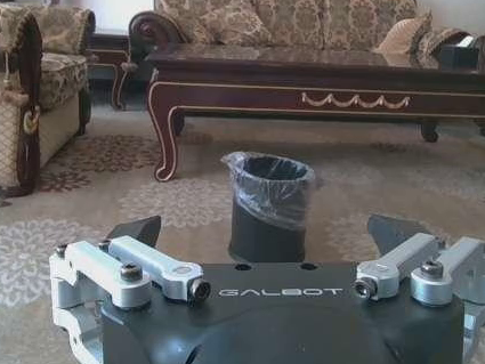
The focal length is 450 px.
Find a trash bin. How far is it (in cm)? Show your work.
Position in the image: (269, 184)
Endpoints: (232, 207), (307, 207)
Apparent size = 307 - 232 = 75 px
True size: about 20.7 cm
Depth = focal length * true size / apparent size = 450 * 20.7 / 75 = 124.2 cm
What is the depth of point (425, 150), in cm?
250.5
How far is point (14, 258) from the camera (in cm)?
122.1
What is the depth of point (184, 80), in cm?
175.0
